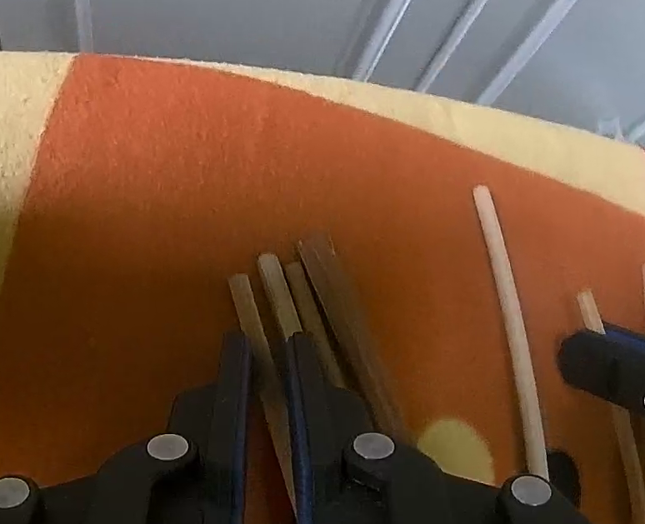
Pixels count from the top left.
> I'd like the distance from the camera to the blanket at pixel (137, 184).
approximately 13.9cm
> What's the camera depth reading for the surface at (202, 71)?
approximately 15.9cm
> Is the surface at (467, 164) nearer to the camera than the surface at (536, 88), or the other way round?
the surface at (467, 164)
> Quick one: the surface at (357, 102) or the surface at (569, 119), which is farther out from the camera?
the surface at (569, 119)
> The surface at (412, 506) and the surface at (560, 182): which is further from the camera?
the surface at (560, 182)
